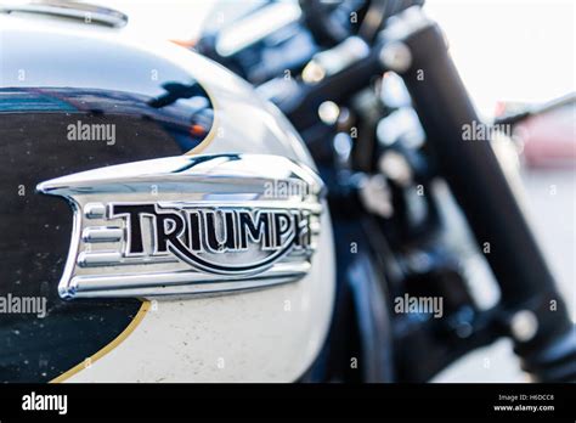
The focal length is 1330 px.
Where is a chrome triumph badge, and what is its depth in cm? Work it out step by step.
Position in the image: (188, 225)
Edges: (72, 237), (320, 213)
Apparent size = √((320 - 72)² + (237 - 213)²) = 249 px
Actual size ≈ 16.7 cm
Depth = focal length × actual size / apparent size = 1330 × 16.7 / 249 = 89.2 cm
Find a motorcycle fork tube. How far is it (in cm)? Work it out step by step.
Position in the image: (470, 167)
Edges: (400, 18), (555, 325)
Apparent size = √((555 - 400)² + (325 - 18)²) = 344 px
Actual size ≈ 28.4 cm
Depth = focal length × actual size / apparent size = 1330 × 28.4 / 344 = 109.8 cm
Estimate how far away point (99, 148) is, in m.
0.880
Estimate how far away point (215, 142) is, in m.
0.910
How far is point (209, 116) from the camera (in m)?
0.916
